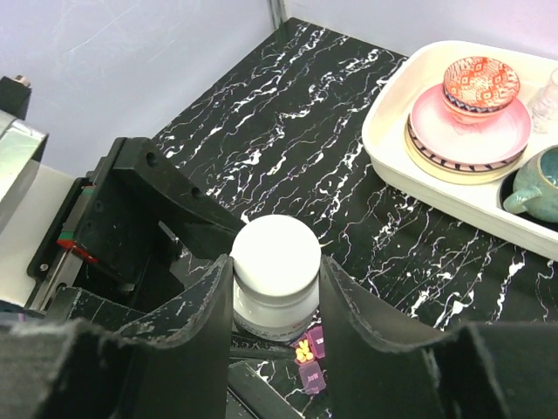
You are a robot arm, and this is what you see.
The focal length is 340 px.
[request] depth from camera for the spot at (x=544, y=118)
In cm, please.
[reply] It's roughly 58.2 centimeters from the lens.
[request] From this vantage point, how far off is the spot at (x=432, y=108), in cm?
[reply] About 62.1 centimeters.
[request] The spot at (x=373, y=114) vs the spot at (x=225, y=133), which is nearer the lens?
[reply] Going with the spot at (x=373, y=114).
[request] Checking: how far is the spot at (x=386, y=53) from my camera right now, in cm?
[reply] 77.5 centimeters or so.
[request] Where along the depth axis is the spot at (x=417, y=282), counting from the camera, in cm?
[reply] Its depth is about 51.8 centimeters.
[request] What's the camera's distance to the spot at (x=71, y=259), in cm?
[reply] Looks like 14.7 centimeters.
